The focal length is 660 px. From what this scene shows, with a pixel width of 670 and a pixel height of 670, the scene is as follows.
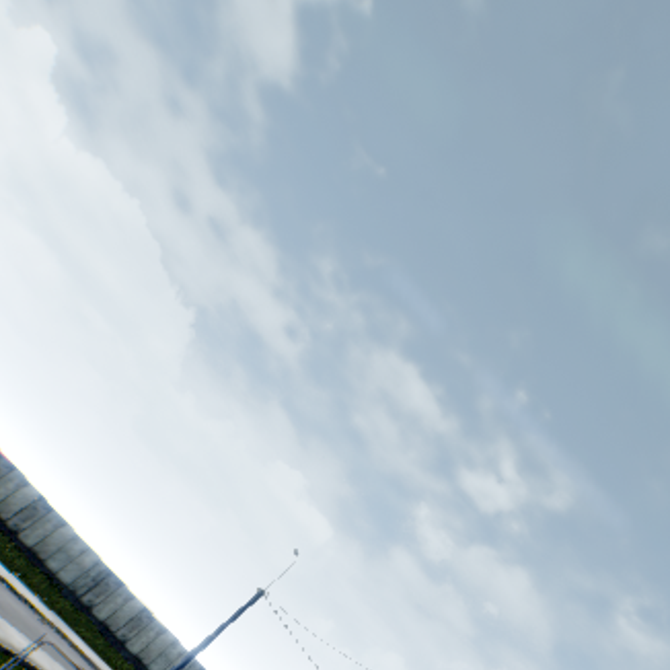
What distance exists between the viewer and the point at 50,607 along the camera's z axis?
126 ft

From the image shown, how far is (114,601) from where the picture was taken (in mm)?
48730

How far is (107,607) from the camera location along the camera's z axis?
4853 cm

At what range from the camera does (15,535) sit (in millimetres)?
46918

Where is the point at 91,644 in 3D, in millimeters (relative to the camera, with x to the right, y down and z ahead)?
(-14676, 19099, 40128)

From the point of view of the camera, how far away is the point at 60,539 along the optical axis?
48.0 m

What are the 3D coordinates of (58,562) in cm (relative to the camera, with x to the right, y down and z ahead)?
(-1913, 1638, 4770)

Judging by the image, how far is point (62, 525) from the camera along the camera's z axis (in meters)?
48.2

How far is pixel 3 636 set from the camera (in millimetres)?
23561

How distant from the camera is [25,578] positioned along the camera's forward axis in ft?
131

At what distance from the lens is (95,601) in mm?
48249

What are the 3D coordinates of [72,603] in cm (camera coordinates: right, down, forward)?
(-1841, 1946, 4762)

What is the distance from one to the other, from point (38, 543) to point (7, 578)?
1433 cm
